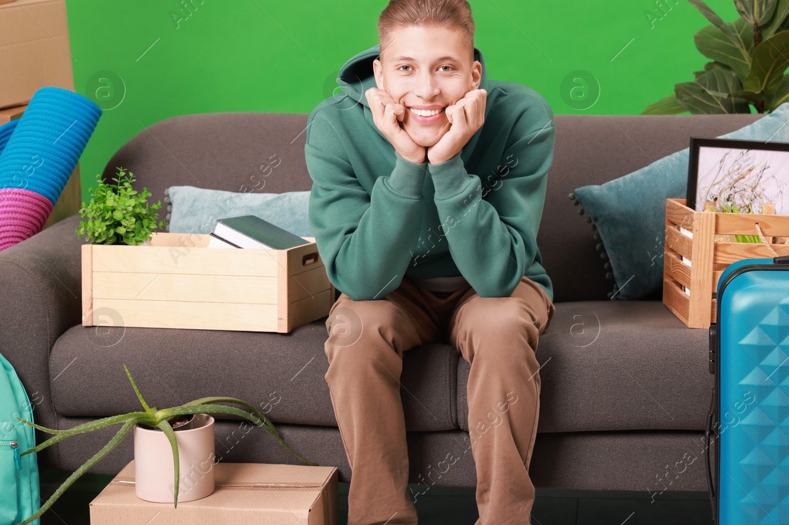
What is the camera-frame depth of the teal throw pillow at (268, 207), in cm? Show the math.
Opposite edges: (166, 209), (308, 213)
True size parallel to the image plane: about 28.2 cm
Size in the image = sqrt((308 - 166)^2 + (213 - 209)^2) = 142 px
Focal length: about 2100 px
Distance = focal length * true size / size in the image = 2100 * 28.2 / 142 = 417.0 cm
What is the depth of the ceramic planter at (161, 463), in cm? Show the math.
Opposite edges: (195, 414), (195, 500)
True size parallel to the image plane: about 14.7 cm
Size in the image = 500 - 414 = 86 px
Distance = focal length * true size / size in the image = 2100 * 14.7 / 86 = 359.0 cm
